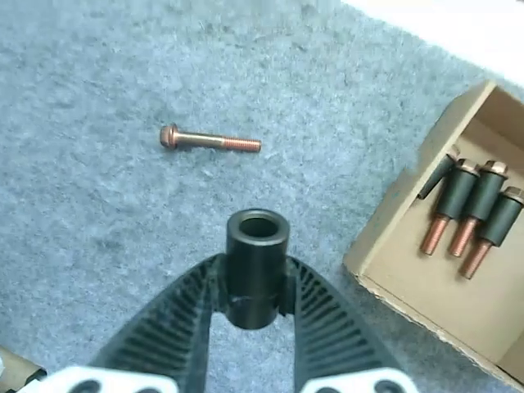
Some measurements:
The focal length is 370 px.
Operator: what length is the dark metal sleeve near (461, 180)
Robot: I'd say 35 mm.
